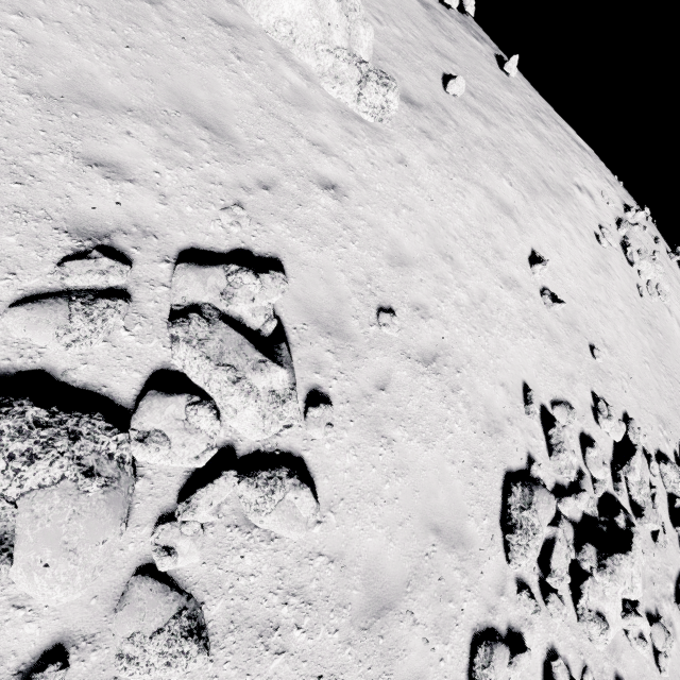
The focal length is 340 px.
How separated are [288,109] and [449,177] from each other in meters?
4.99

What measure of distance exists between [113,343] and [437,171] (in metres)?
9.12

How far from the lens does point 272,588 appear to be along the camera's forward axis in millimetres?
4074

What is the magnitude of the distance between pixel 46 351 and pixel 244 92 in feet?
19.7

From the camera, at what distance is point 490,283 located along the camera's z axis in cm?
915

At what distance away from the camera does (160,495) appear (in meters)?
3.79

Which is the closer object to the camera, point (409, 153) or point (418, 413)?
point (418, 413)

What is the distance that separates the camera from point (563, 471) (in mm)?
7934

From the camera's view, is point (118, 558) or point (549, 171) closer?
point (118, 558)

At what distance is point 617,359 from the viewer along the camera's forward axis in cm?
1207

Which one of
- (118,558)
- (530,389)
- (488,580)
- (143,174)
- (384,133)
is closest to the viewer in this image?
(118,558)

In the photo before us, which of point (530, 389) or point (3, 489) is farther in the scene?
point (530, 389)

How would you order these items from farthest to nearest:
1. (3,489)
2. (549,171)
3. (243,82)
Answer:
(549,171)
(243,82)
(3,489)

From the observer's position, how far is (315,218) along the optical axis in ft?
21.4

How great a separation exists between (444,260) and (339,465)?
18.6 feet

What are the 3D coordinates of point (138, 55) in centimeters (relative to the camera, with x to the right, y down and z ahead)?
(-336, -475, 568)

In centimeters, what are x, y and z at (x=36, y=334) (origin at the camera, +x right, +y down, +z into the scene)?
(-321, -6, 360)

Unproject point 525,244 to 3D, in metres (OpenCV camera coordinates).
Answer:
(5.98, -3.07, 10.97)

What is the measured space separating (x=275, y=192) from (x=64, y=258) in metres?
3.47

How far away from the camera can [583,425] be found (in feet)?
31.0

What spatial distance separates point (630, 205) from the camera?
1991cm

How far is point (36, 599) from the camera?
3.00 meters

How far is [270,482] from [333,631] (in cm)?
202
